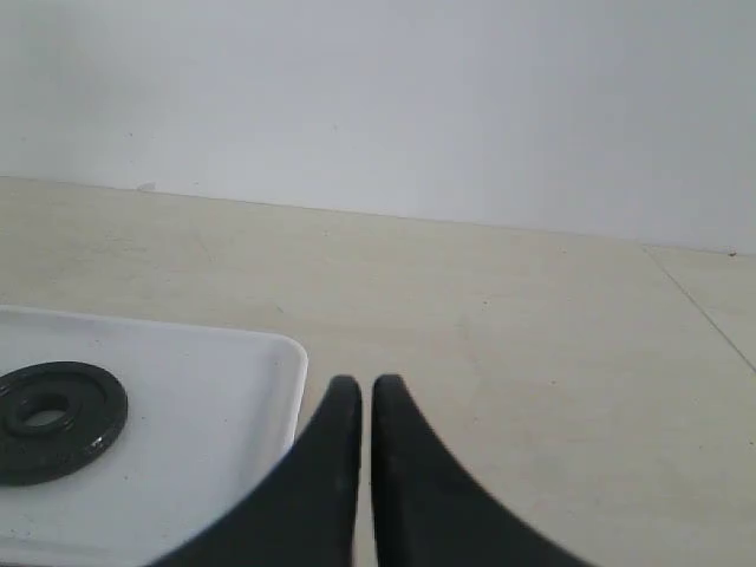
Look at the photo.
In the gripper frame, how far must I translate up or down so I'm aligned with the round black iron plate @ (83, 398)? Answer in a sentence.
In the gripper's own frame, the vertical correction needed to align with the round black iron plate @ (83, 398) is 0.13 metres down.
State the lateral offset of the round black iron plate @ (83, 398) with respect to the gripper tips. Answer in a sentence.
The sideways correction needed to align the end effector with the round black iron plate @ (83, 398) is 0.18 metres left.
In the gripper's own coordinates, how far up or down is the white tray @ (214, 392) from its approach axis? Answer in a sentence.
The up/down offset of the white tray @ (214, 392) from the tool axis, in gripper coordinates, is 0.15 metres down.
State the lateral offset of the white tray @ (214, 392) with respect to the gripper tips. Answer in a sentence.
The sideways correction needed to align the end effector with the white tray @ (214, 392) is 0.11 metres left.
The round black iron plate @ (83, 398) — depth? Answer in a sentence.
The photo places the round black iron plate @ (83, 398) at a depth of 0.36 metres.
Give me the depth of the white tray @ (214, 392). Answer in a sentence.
The scene depth at the white tray @ (214, 392) is 0.39 metres.
